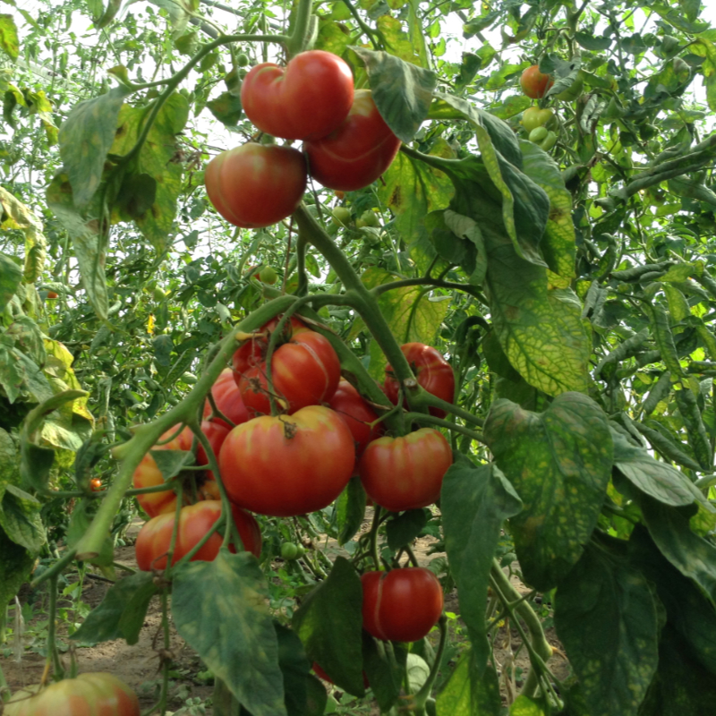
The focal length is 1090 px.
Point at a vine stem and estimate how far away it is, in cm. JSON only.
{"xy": [166, 422], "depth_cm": 73.1}
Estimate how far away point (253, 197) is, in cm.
78.3
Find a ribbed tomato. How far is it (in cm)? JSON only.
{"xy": [287, 461], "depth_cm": 75.1}
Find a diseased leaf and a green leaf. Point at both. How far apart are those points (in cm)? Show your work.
Diseased leaf: pixel (552, 479), depth ≈ 74.5 cm
Green leaf: pixel (474, 540), depth ≈ 71.1 cm
Offset across the image ≈ 6.8 cm
Depth offset = 74.5 − 71.1 = 3.4 cm
Straight-line distance = √(offset across the image² + depth offset²) = √(6.8² + 3.4²) = 7.6 cm
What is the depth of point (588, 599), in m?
0.779
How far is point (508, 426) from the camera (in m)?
0.772
